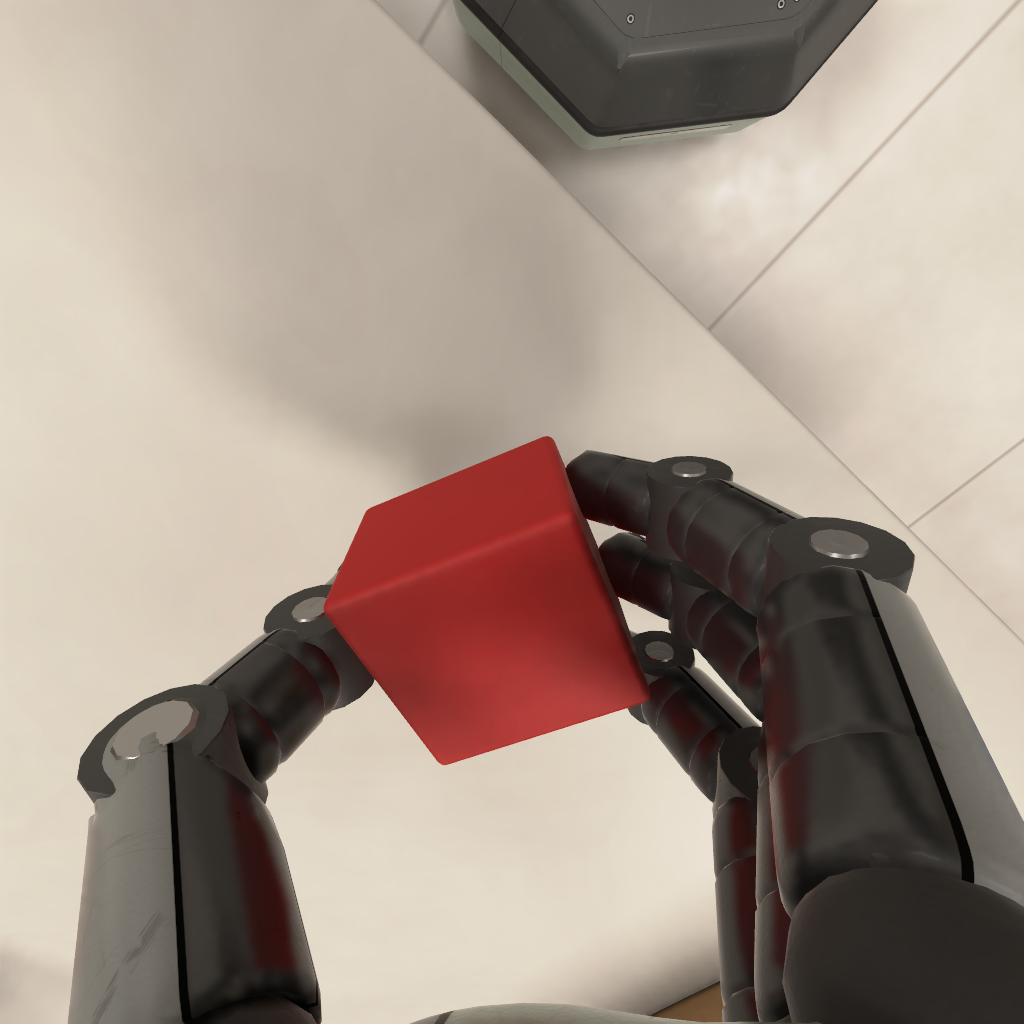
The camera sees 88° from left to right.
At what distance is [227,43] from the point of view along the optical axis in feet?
0.43

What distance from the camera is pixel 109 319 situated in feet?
0.53

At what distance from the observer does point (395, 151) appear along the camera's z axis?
5.57 inches

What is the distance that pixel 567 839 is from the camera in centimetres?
27.3

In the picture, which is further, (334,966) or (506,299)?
(334,966)

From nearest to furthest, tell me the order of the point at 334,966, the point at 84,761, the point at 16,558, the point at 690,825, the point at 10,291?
the point at 84,761, the point at 10,291, the point at 16,558, the point at 690,825, the point at 334,966

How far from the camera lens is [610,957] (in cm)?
32.5

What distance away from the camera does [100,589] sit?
0.675 feet

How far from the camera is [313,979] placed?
6.0 centimetres

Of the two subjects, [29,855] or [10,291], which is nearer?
[10,291]

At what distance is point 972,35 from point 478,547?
44.01 inches

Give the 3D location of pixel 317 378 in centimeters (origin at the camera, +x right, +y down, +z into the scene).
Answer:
(-6.2, -4.3, 16.9)

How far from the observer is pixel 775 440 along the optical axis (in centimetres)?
17.6

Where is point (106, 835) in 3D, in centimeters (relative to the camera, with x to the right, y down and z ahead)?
(-5.3, 4.2, 6.9)

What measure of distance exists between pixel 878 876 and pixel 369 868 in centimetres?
31.7

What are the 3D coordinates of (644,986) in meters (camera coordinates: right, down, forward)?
(0.085, 0.306, 0.341)

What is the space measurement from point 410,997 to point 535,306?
1.427ft

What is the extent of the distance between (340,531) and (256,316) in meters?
0.08

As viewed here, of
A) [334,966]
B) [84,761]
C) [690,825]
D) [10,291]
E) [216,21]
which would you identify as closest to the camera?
[84,761]

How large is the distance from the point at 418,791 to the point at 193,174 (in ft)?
0.85

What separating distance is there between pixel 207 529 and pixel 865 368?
1.07 m

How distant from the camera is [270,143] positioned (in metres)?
0.14

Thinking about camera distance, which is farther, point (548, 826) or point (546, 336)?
point (548, 826)
